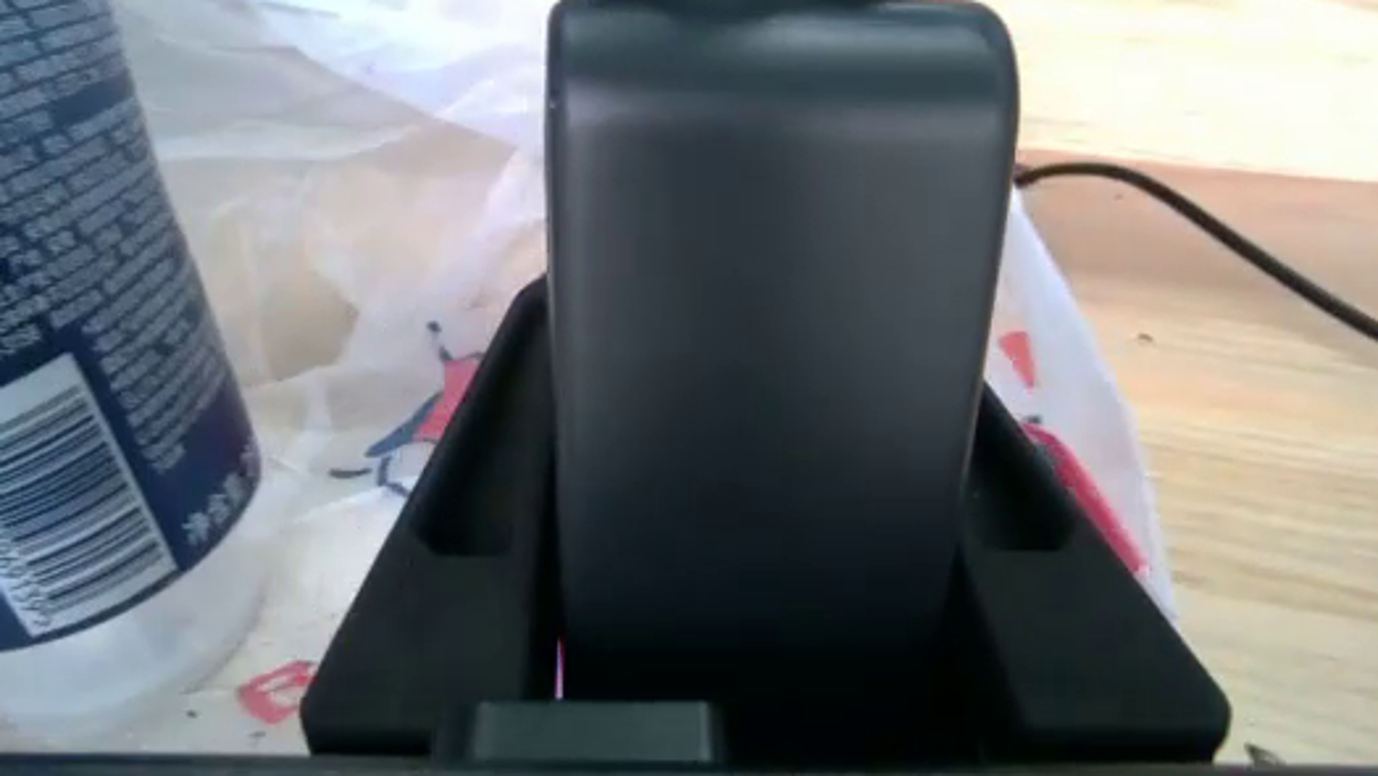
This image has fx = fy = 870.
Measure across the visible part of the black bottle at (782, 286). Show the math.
Actual span ≈ 3.4 cm
Edge pixels: (550, 286), (992, 286)
Apparent span = 992 - 550 = 442 px
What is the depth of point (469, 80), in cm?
20.5
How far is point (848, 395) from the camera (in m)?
0.069
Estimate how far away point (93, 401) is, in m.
0.119
